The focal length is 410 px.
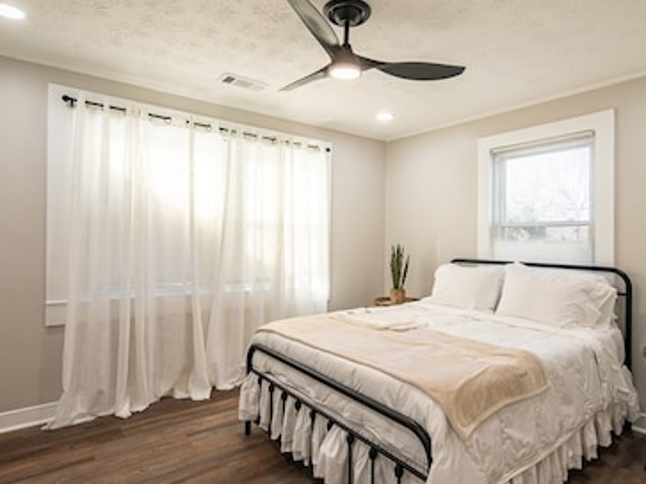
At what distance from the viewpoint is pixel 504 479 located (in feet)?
5.82

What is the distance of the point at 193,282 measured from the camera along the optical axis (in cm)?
370

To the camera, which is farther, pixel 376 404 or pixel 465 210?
pixel 465 210

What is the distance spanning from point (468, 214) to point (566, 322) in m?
1.61

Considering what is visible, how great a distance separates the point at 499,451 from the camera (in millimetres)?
1761

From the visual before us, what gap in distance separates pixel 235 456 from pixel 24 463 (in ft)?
4.13

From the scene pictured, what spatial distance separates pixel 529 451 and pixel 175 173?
326 centimetres

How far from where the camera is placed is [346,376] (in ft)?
6.86

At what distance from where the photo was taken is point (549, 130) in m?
3.43

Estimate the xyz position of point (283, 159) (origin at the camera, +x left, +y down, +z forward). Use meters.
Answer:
(0.37, -0.84, 4.20)

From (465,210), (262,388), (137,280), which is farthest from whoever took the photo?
(465,210)

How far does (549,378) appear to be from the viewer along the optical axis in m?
2.08

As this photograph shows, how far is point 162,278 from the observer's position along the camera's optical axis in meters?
3.63

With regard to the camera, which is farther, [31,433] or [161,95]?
[161,95]

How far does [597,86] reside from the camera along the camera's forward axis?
3130mm

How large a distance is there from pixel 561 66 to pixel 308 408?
9.54 ft

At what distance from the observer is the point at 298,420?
2.43 m

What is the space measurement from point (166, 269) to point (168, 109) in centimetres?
137

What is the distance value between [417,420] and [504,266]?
2.44 m

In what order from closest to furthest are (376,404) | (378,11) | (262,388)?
(376,404), (378,11), (262,388)

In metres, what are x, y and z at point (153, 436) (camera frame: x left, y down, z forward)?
(1.15, 1.34, 2.96)

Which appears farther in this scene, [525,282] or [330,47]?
[525,282]

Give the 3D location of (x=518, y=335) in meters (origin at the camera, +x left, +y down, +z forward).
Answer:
(-1.28, 0.60, 2.59)
